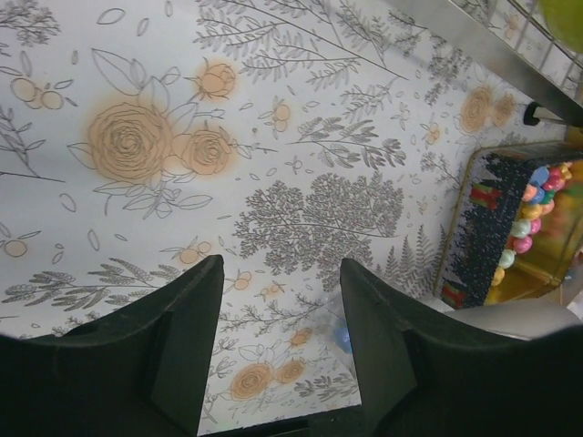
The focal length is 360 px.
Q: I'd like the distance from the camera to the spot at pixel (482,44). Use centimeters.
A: Approximately 18.4 cm.
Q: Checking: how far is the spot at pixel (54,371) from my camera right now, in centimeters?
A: It's 4.6 cm away.
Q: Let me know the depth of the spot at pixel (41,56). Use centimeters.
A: Depth: 15.2 cm.
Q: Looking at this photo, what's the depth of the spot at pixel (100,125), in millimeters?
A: Close to 173 mm.
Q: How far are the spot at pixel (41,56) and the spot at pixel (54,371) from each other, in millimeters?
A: approx 158 mm
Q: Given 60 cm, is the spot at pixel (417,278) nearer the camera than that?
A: yes
